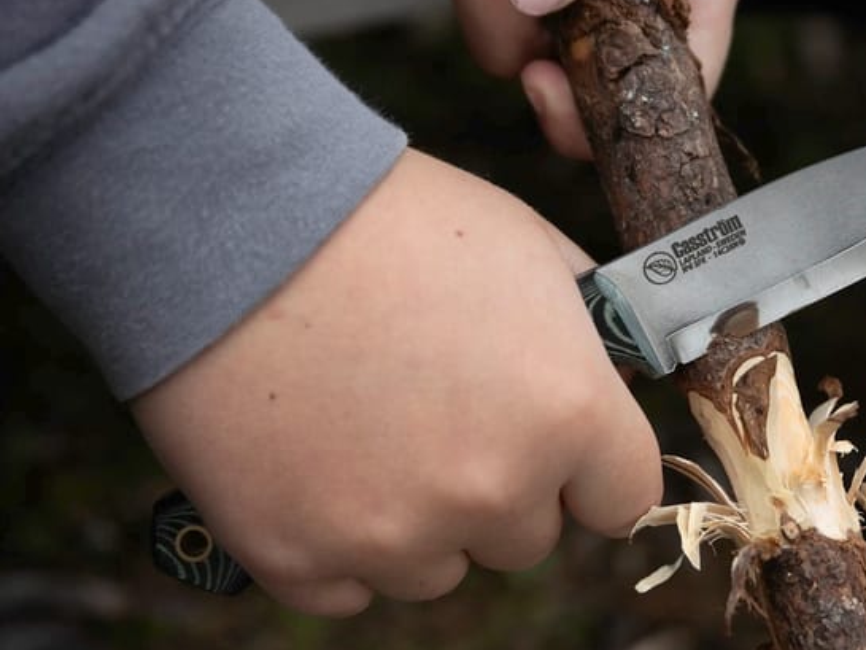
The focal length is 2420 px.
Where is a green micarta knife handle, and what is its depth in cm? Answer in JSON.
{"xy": [231, 576], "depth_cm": 48.6}
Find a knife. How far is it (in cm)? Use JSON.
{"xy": [728, 275], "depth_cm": 48.1}
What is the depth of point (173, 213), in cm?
44.9
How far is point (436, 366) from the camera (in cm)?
45.4
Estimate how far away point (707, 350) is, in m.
0.486
